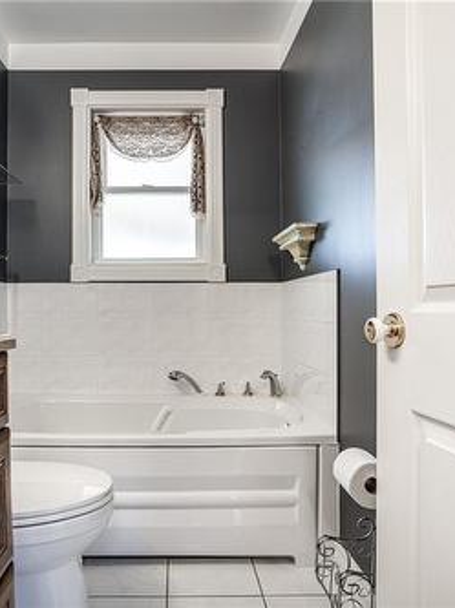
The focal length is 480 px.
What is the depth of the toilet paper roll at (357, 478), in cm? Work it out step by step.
Opposite edges: (361, 448), (361, 507)
Physical span: about 17.6 cm
Span in the image = 507 - 448 = 59 px
Distance from the camera = focal length * physical span / span in the image = 480 * 17.6 / 59 = 143.2 cm
